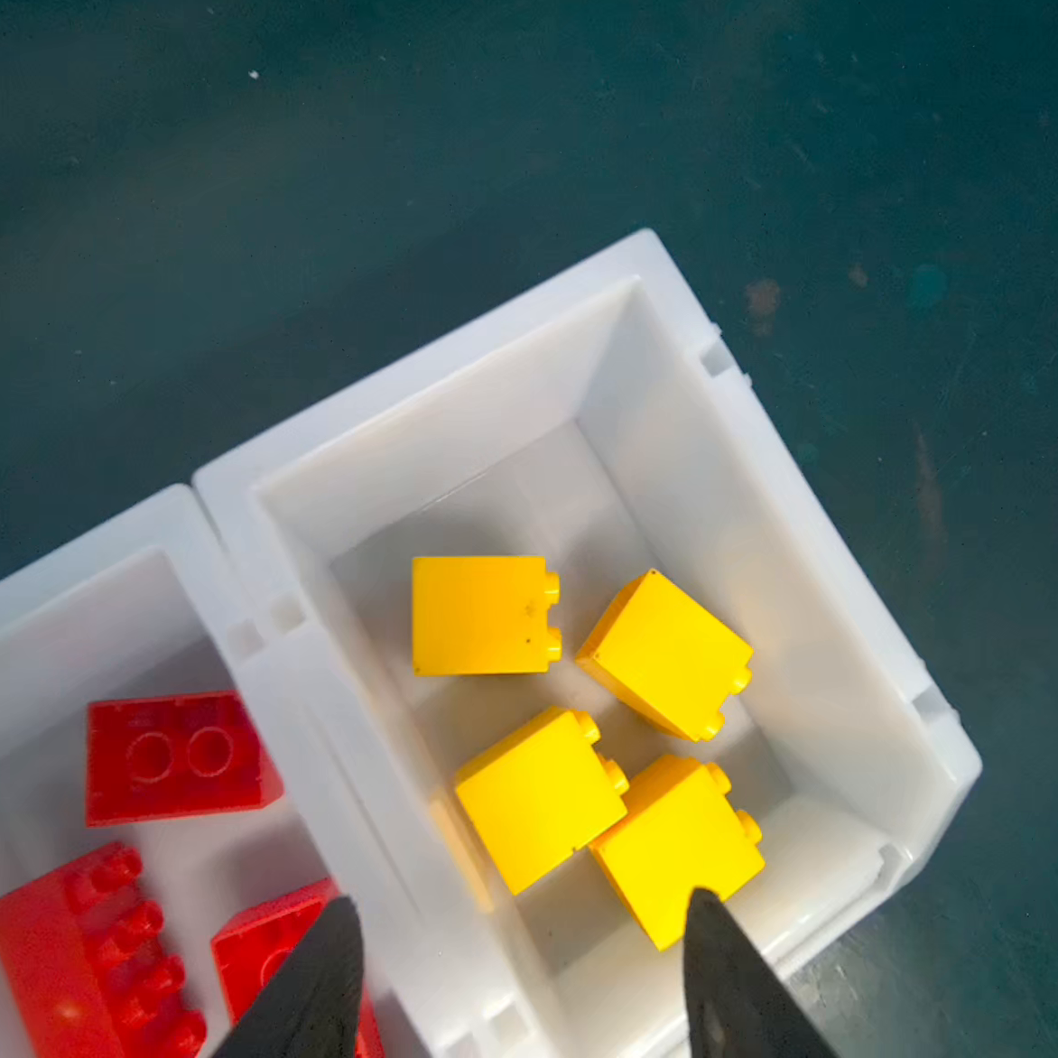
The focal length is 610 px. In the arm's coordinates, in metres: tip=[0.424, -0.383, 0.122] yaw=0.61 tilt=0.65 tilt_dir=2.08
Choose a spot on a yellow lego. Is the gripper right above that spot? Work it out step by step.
Yellow lego: pixel (539, 793)
Spot straight below the gripper: (495, 795)
Offset right in the picture ≈ 0.011 m
Offset up in the picture ≈ 0.001 m
Picture right, in the arm's axes = (cos(yaw), sin(yaw)) = (cos(0.61), sin(0.61)) = (0.820, 0.573)
Picture up, in the arm's axes = (-sin(yaw), cos(yaw)) = (-0.573, 0.820)
Move = offset right · picture right + offset up · picture up = 0.011 · (0.820, 0.573) + 0.001 · (-0.573, 0.820) = (0.008, 0.007) m
Target = tip + move = (0.424, -0.383) + (0.008, 0.007) = (0.432, -0.376) m
Length of the move = √(0.008² + 0.007²) = 0.011 m
Lined up (within 0.02 m)? 0.011 < 0.02, so yes
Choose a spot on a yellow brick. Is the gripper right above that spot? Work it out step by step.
Yellow brick: pixel (478, 600)
Spot straight below the gripper: (495, 795)
Offset right in the picture ≈ -0.005 m
Offset up in the picture ≈ 0.050 m
Picture right, in the arm's axes = (cos(yaw), sin(yaw)) = (cos(0.61), sin(0.61)) = (0.820, 0.573)
Picture up, in the arm's axes = (-sin(yaw), cos(yaw)) = (-0.573, 0.820)
Move = offset right · picture right + offset up · picture up = -0.005 · (0.820, 0.573) + 0.050 · (-0.573, 0.820) = (-0.033, 0.038) m
Target = tip + move = (0.424, -0.383) + (-0.033, 0.038) = (0.391, -0.345) m
Length of the move = √((-0.033)² + 0.038²) = 0.050 m
Lined up (within 0.02 m)? 0.050 ≥ 0.02, so no
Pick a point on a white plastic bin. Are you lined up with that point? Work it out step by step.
White plastic bin: pixel (569, 435)
Spot straight below the gripper: (495, 795)
Offset right in the picture ≈ 0.026 m
Offset up in the picture ≈ 0.107 m
Picture right, in the arm's axes = (cos(yaw), sin(yaw)) = (cos(0.61), sin(0.61)) = (0.820, 0.573)
Picture up, in the arm's axes = (-sin(yaw), cos(yaw)) = (-0.573, 0.820)
Move = offset right · picture right + offset up · picture up = 0.026 · (0.820, 0.573) + 0.107 · (-0.573, 0.820) = (-0.040, 0.103) m
Target = tip + move = (0.424, -0.383) + (-0.040, 0.103) = (0.384, -0.280) m
Length of the move = √((-0.040)² + 0.103²) = 0.110 m
Lined up (within 0.02 m)? 0.110 ≥ 0.02, so no
